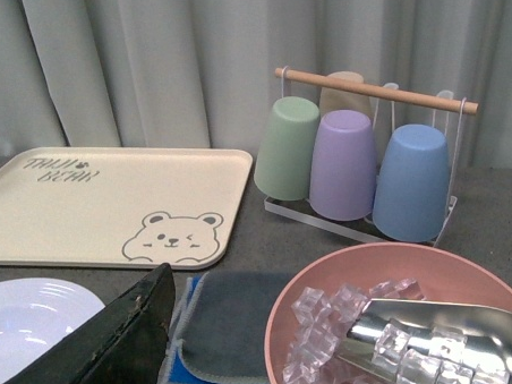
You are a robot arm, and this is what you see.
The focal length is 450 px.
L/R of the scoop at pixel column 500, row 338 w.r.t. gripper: Right
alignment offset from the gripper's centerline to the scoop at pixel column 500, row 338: Right 12.1 cm, then down 18.3 cm
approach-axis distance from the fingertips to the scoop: 13.6 cm
